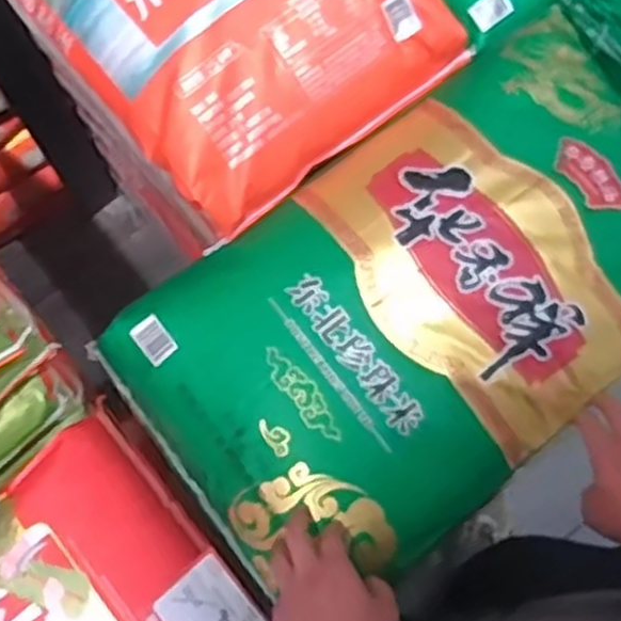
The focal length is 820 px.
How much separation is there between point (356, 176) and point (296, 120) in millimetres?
86

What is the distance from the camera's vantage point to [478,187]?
2.767ft

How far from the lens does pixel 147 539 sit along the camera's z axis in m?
0.816

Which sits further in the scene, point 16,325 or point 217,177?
point 217,177

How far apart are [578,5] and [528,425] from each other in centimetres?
47.2

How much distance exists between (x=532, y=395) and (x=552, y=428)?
4.2 centimetres

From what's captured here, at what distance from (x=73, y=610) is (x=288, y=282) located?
0.368m

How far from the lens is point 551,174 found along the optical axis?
2.787 ft

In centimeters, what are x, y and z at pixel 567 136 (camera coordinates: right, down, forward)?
(26.5, -18.2, 86.3)

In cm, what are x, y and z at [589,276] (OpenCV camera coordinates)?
(27.6, -3.4, 83.1)

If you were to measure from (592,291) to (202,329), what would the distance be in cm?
38.8

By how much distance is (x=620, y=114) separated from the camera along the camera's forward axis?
88.2cm

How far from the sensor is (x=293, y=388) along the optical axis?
79.2cm

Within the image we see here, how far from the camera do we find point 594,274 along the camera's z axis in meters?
0.831

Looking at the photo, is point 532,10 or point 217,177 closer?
point 217,177

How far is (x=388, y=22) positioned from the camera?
2.849ft

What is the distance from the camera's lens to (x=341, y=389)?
794 mm

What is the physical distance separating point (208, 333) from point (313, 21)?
338 mm

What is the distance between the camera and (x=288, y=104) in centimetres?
83.3

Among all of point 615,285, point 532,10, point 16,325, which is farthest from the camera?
point 532,10

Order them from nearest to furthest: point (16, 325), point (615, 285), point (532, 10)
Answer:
1. point (16, 325)
2. point (615, 285)
3. point (532, 10)

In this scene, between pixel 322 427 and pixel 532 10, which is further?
pixel 532 10

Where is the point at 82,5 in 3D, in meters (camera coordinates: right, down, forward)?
(-0.237, -0.317, 0.832)
